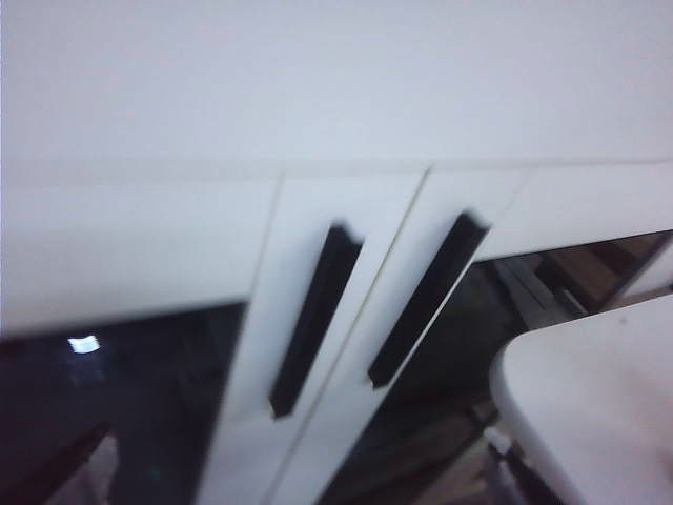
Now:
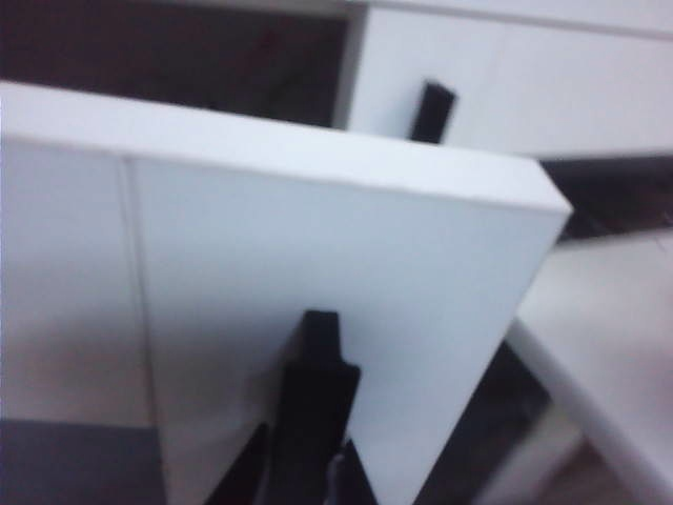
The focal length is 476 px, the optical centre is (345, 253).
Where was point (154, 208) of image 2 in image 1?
out of view
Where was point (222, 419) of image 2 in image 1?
out of view
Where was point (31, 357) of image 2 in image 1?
out of view
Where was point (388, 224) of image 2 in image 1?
out of view
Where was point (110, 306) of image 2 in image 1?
out of view
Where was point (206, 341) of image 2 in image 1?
out of view
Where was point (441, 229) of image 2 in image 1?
out of view
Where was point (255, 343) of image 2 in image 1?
out of view
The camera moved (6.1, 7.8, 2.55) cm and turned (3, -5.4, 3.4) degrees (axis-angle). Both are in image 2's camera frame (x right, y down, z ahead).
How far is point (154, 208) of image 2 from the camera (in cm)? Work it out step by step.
In image 1: out of view, so can't triangulate
Depth ~ 6.8 cm
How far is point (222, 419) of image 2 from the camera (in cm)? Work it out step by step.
In image 1: out of view, so can't triangulate
Depth ~ 10.6 cm
